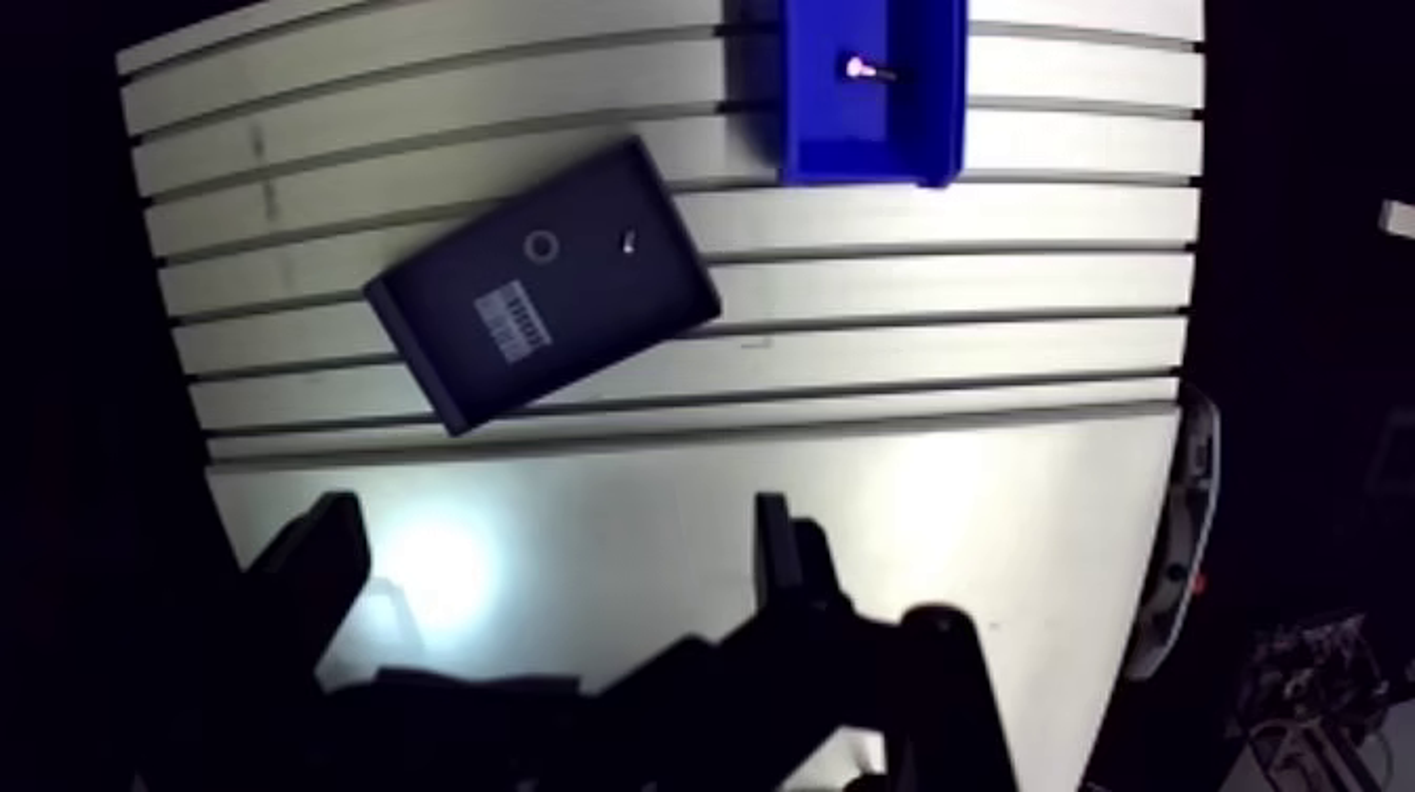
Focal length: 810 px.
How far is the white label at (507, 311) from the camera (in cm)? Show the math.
True span ≈ 5.1 cm
Endpoints: (495, 289), (530, 354)
Span in the image = √((530 - 495)² + (354 - 289)²) = 74 px
Depth = focal length × true span / span in the image = 810 × 5.1 / 74 = 55.8 cm
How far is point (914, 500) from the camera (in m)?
0.589
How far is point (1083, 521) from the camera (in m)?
0.594
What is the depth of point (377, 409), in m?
0.574
